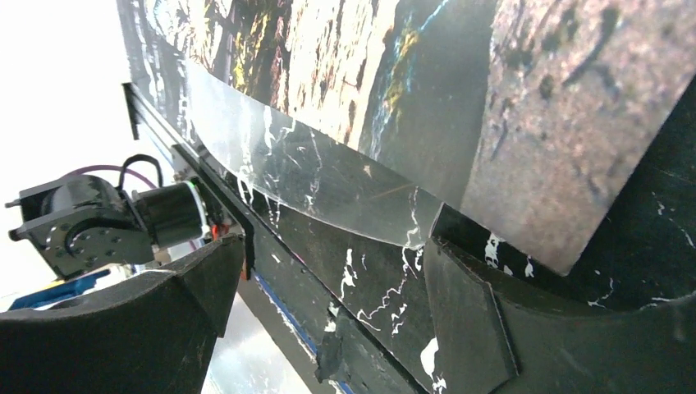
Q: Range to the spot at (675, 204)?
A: 8.8cm.
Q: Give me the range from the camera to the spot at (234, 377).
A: 53.3cm.
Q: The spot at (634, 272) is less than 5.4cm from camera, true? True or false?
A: False.
